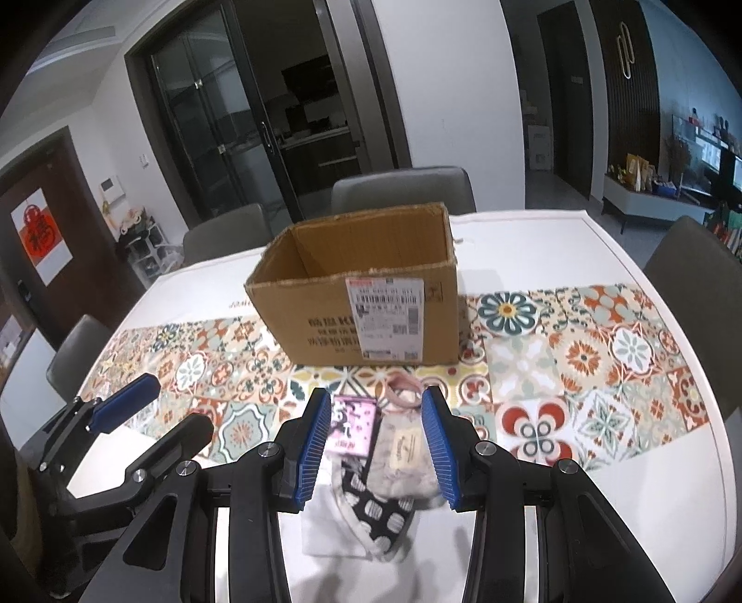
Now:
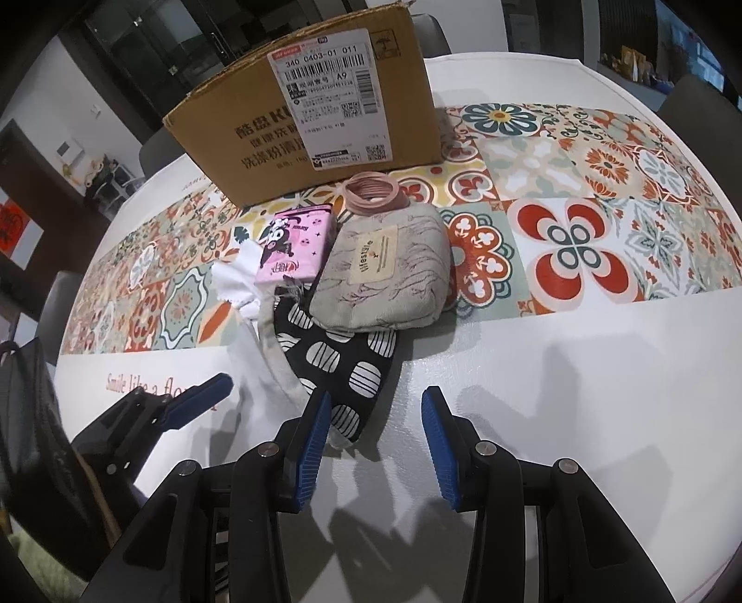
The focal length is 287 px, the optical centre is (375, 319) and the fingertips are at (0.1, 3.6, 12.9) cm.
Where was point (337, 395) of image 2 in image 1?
[380, 531]
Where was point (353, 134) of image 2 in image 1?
[397, 343]
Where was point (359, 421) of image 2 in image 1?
[390, 544]
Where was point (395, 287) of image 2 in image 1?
[418, 476]
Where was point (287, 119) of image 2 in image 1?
[350, 325]
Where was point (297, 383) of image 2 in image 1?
[358, 524]
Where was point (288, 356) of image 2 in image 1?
[354, 509]
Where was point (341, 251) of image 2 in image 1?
[384, 440]
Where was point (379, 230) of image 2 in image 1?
[409, 428]
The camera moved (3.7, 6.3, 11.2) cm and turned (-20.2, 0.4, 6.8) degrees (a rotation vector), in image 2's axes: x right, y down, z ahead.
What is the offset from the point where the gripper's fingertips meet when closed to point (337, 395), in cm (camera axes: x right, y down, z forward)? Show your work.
In image 1: (380, 531)
Lens distortion: too large to triangulate
Depth ~ 12.7 cm
Right of the camera = (x - centre x) * depth / focal length = (337 - 375) * 12.7 / 287 = -1.7 cm
Down from the camera = (y - centre y) * depth / focal length = (395 - 319) * 12.7 / 287 = 3.4 cm
Offset = (right, down, depth) - fingertips = (-1.7, 3.4, 12.7) - (0.1, 3.6, 12.9) = (-1.8, -0.2, -0.2) cm
Would the fingertips close on that exact spot? yes
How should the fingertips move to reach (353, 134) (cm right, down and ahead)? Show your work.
In image 1: (397, 343)
Lens distortion: too large to triangulate
Depth ~ 19.8 cm
Right of the camera ~ -1.8 cm
Down from the camera ~ -15.1 cm
Offset = (right, down, depth) - fingertips = (-1.8, -15.1, 19.8) - (0.1, 3.6, 12.9) = (-1.9, -18.7, 6.9) cm
Would the fingertips close on that exact spot? no
